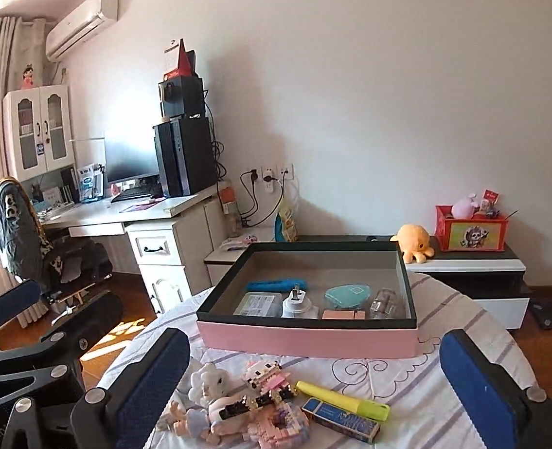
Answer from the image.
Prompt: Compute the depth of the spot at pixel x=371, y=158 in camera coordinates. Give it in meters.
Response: 1.396

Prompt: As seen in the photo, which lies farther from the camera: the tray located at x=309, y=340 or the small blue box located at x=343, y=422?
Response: tray

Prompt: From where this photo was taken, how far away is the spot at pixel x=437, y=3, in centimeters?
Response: 103.9

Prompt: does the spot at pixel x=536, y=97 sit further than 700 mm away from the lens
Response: Yes

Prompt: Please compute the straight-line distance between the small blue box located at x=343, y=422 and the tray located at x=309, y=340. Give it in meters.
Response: 0.119

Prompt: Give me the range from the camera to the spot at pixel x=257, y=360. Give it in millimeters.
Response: 355

